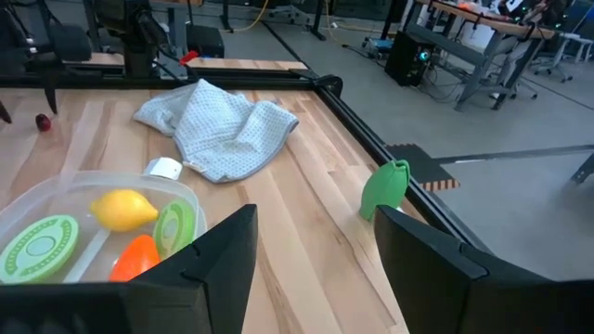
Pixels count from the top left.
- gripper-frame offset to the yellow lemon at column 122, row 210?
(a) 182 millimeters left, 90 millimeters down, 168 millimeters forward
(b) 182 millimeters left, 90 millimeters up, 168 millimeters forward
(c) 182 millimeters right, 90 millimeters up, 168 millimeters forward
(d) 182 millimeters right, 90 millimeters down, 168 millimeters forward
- a
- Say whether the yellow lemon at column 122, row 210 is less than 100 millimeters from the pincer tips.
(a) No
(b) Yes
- a
